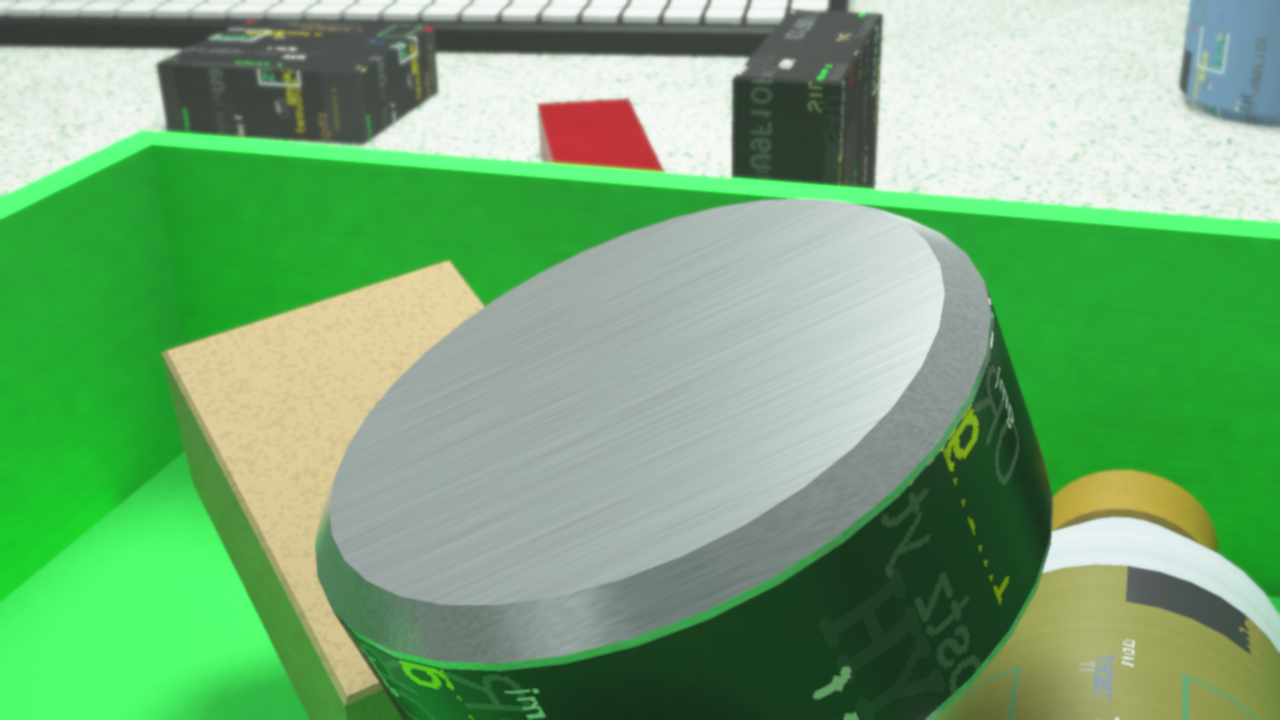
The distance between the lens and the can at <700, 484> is 15.2 centimetres.
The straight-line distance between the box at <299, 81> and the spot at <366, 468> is 41.6 centimetres.
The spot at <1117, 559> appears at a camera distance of 21.1 centimetres.
